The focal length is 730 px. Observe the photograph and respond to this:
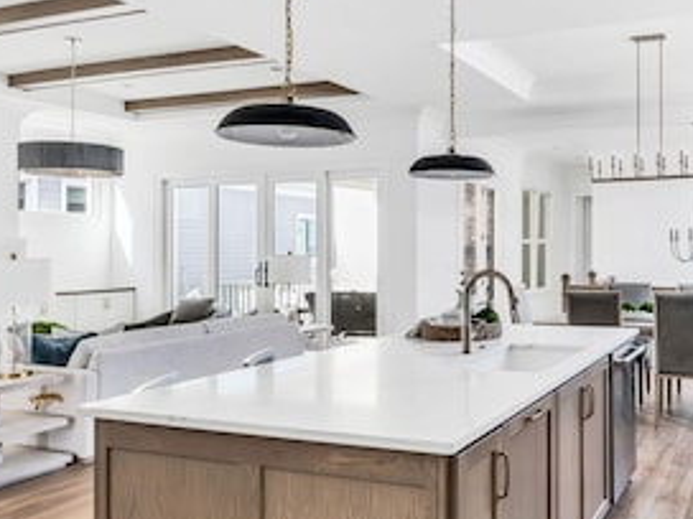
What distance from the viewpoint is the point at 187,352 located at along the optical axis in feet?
17.3

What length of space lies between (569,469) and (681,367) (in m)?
2.79

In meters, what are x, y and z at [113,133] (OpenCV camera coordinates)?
(-2.63, -1.54, 9.71)

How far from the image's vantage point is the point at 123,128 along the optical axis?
9542 mm

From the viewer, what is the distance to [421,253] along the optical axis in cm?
740

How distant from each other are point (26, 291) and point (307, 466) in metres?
4.10

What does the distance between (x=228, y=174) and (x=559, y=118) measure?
402 centimetres

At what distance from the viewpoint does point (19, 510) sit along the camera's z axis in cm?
426

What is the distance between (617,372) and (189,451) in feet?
6.83

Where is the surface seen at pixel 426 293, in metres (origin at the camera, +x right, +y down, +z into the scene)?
(0.85, 0.34, 7.48)

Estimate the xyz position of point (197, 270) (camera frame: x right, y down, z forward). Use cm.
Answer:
(-160, 11, 925)

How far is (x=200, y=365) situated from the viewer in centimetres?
538

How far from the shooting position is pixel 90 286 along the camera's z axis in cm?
973

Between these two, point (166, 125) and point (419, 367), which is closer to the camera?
point (419, 367)

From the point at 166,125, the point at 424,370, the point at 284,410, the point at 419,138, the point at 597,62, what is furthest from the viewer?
the point at 166,125

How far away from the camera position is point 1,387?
4.79 m

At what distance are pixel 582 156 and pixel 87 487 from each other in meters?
7.32

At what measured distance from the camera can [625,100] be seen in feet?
20.2

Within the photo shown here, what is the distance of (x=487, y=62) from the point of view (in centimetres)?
560

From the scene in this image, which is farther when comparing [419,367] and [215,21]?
[215,21]

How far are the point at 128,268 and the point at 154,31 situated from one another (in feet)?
14.8

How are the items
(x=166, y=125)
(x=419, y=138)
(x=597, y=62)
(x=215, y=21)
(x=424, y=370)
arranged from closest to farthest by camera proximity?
(x=424, y=370) → (x=215, y=21) → (x=597, y=62) → (x=419, y=138) → (x=166, y=125)

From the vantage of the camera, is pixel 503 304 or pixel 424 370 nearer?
pixel 424 370
